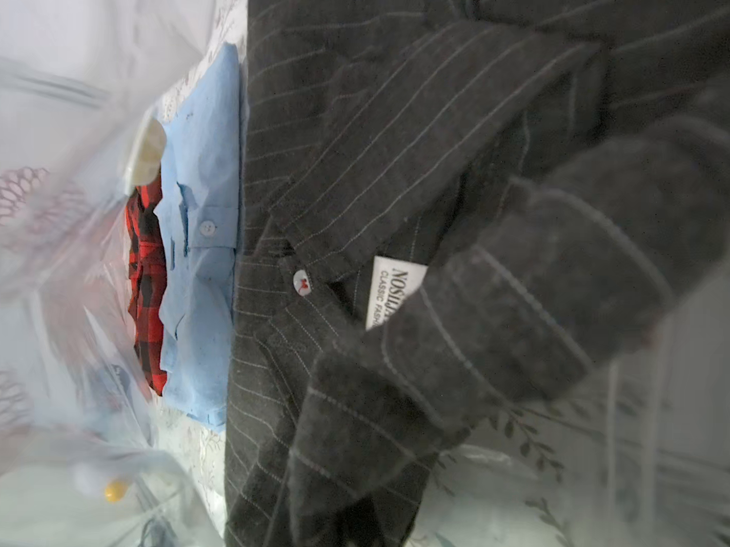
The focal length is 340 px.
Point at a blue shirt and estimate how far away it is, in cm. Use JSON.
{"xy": [201, 158], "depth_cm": 28.8}
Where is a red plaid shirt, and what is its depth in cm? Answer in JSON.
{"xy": [146, 263], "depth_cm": 43.5}
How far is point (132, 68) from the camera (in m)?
0.683
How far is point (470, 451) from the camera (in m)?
0.125
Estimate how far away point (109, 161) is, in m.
0.762
